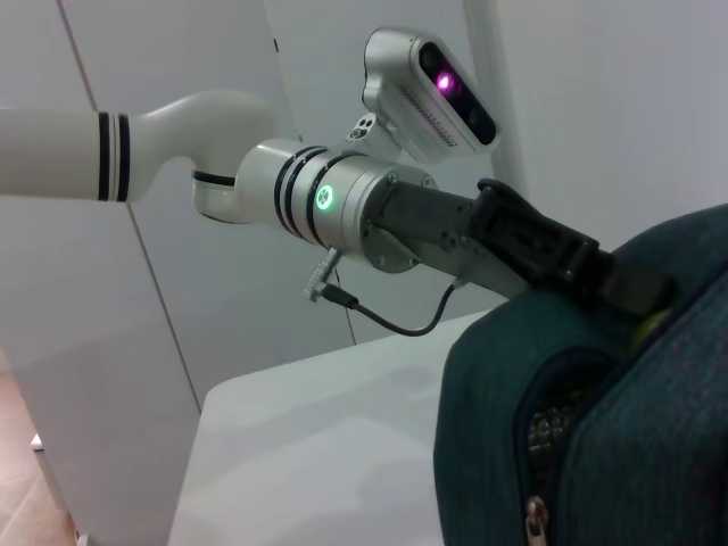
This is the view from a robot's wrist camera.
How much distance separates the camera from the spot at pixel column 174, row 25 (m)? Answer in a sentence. Measured from the camera, the spot at pixel column 174, row 25 is 1.40 m away.
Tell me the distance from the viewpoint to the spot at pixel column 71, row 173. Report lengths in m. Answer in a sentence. The spot at pixel column 71, row 173 appears at a camera distance of 0.49 m.
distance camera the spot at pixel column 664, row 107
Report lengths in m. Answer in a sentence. The distance from the camera to the spot at pixel column 664, row 107 is 0.79 m.
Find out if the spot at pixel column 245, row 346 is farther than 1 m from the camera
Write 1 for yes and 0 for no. 1
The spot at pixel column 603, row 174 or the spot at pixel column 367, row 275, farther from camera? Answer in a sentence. Of the spot at pixel column 603, row 174 and the spot at pixel column 367, row 275, the camera is farther from the spot at pixel column 367, row 275.
